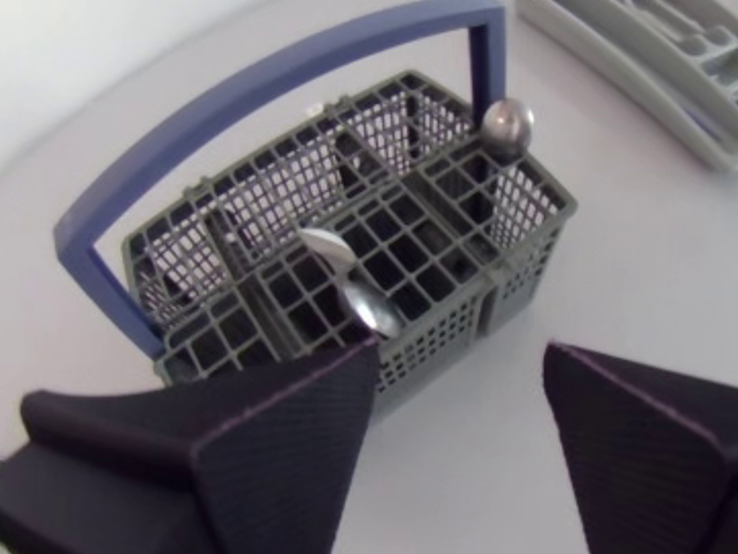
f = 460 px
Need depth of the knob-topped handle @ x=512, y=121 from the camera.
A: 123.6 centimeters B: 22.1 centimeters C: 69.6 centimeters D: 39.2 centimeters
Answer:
B: 22.1 centimeters
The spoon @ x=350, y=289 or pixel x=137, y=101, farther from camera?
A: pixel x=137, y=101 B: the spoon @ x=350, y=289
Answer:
A: pixel x=137, y=101
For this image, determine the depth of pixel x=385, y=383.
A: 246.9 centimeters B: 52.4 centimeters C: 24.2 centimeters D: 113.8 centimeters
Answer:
C: 24.2 centimeters
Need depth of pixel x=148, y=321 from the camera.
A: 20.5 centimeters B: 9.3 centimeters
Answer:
A: 20.5 centimeters
